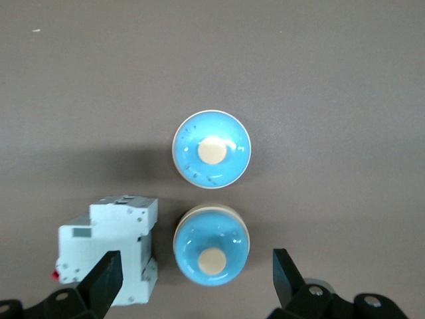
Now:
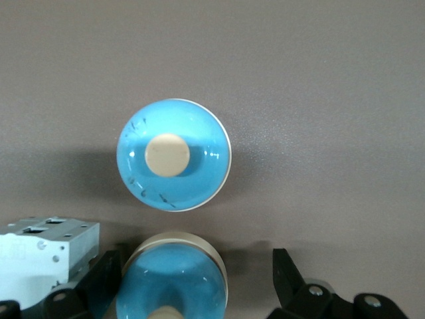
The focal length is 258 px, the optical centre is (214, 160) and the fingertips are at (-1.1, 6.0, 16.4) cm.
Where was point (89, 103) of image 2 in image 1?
[147, 113]
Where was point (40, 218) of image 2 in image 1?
[117, 196]
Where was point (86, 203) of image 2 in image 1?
[146, 185]
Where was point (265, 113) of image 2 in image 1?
[274, 117]
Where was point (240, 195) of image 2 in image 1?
[256, 176]
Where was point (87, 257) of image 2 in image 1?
[153, 220]
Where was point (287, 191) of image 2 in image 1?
[290, 172]
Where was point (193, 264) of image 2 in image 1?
[227, 223]
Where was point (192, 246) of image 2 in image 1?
[225, 212]
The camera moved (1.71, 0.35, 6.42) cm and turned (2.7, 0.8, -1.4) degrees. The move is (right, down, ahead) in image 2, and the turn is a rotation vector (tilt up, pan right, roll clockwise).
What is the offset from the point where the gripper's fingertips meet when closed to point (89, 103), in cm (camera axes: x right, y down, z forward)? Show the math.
Same point in image 1: (147, 113)
Lens distortion: small
Without the rotation = (147, 113) rotated by (-2.7, -0.8, 1.4) degrees = (145, 124)
Disparity in x = 145 − 89 = 56 px
Pixels from centre = 145 − 214 = -69 px
Depth = (focal length × move right − pixels from centre × move ahead) / disparity = (258 × 1.71 − (-69) × 6.42) / 56 = (441.18 − (-442.98)) / 56 = 884.16 / 56 = 15.8 cm
Right of the camera = (x − centre x) × depth / focal length = (89 − 214) × 15.8 / 258 = -7.7 cm
Down from the camera = (y − centre y) × depth / focal length = (103 − 160) × 15.8 / 258 = -3.5 cm
Offset = (right, down, depth) − fingertips = (-7.7, -3.5, 15.8) − (-1.1, 6.0, 16.4) = (-6.6, -9.5, -0.6) cm
Between the fingers? no
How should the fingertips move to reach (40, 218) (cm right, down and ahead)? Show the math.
Same point in image 1: (117, 196)
Lens distortion: small
Without the rotation = (117, 196) rotated by (-2.7, -0.8, 1.4) degrees = (111, 206)
Disparity in x = 111 − 40 = 71 px
Pixels from centre = 111 − 214 = -103 px
Depth = (focal length × move right − pixels from centre × move ahead) / disparity = (258 × 1.71 − (-103) × 6.42) / 71 = (441.18 − (-661.26)) / 71 = 1102.44 / 71 = 15.5 cm
Right of the camera ≈ -10.6 cm
Down from the camera ≈ 3.6 cm
Offset = (right, down, depth) − fingertips = (-10.6, 3.6, 15.5) − (-1.1, 6.0, 16.4) = (-9.5, -2.4, -0.9) cm
Between the fingers? no
